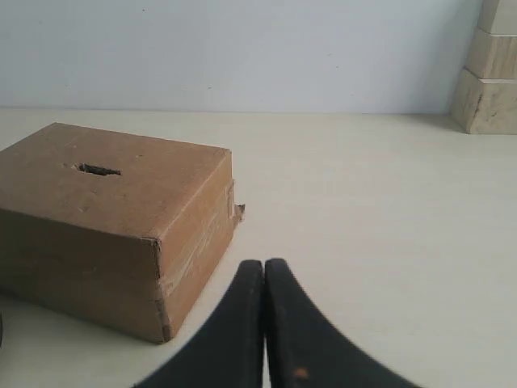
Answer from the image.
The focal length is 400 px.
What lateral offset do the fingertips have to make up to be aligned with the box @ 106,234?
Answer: left 0.100 m
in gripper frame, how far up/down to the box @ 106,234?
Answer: down 0.053 m
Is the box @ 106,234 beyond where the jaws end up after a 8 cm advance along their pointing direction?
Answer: yes
